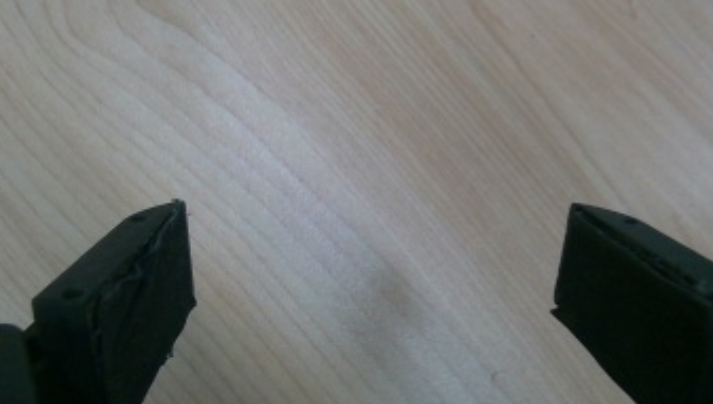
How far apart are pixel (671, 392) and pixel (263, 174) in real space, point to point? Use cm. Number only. 12
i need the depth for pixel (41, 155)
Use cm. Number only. 14
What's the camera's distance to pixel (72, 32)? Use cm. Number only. 15
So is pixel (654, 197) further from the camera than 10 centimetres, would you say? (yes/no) yes
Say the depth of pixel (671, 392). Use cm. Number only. 7
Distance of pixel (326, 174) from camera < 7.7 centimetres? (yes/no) no
